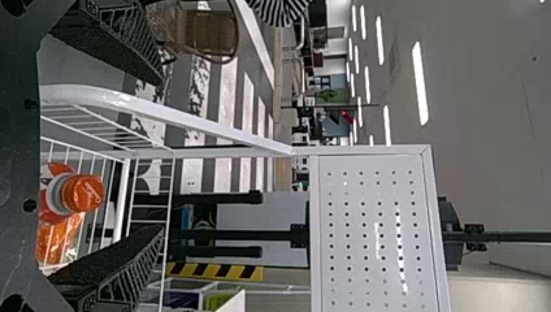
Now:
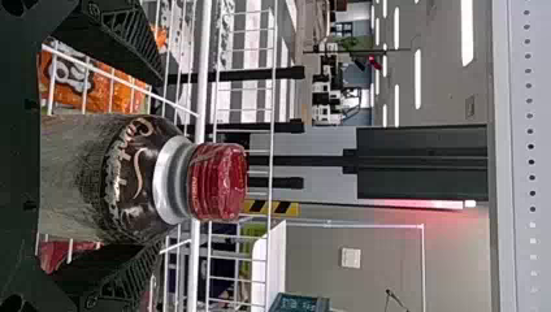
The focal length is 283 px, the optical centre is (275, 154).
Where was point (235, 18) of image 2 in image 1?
[210, 87]
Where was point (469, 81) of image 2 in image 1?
[428, 139]
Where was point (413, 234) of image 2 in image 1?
hidden
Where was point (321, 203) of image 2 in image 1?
[285, 267]
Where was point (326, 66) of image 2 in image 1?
[305, 118]
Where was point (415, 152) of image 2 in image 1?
hidden
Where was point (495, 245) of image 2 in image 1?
out of view
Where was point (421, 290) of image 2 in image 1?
out of view
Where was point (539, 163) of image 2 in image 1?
[337, 305]
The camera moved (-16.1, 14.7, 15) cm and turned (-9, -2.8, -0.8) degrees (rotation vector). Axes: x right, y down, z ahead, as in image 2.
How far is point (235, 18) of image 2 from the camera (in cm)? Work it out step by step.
In image 1: (210, 87)
Lens distortion: small
Without the rotation = (210, 87) rotated by (9, 2.8, 0.8) degrees = (223, 38)
Parallax in y = 38 - 18 = 20 px
Pixels from centre = 38 - 154 = -116 px
Depth = (focal length * move down - pixels from centre * move ahead) / parallax = (283 * 14.7 - (-116) * 15) / 20 = (4160.1 - (-1740)) / 20 = 5900.1 / 20 = 295.0 cm
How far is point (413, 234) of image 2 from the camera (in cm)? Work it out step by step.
In image 1: hidden, so can't triangulate
Estimated depth: about 178.9 cm
